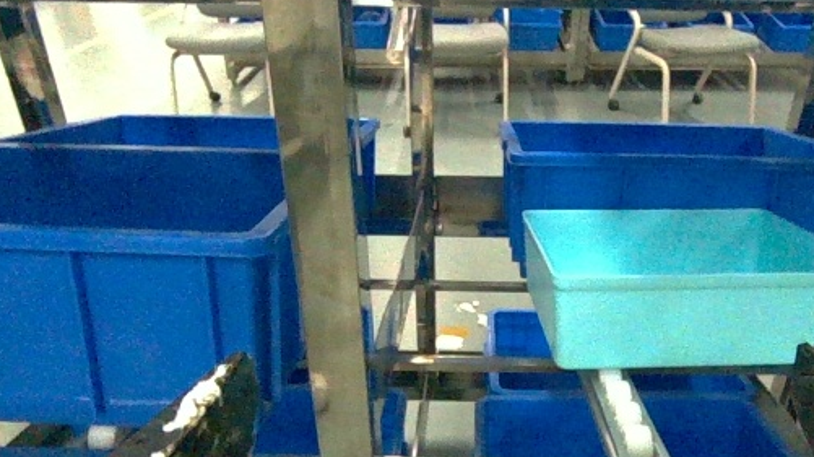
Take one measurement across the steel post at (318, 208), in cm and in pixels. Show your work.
Physical span ≈ 3.7 cm
Edges: (287, 212), (353, 205)
Span in the image = √((353 − 287)² + (212 − 205)²) = 66 px
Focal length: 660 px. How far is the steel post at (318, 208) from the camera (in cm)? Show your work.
Distance from the camera = focal length × physical span ÷ span in the image = 660 × 3.7 ÷ 66 = 37.0 cm
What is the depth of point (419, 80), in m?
0.995
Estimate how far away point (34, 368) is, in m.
0.516
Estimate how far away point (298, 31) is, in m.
0.324
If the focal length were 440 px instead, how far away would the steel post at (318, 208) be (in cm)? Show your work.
Distance from the camera = focal length × physical span ÷ span in the image = 440 × 3.7 ÷ 66 = 24.7 cm
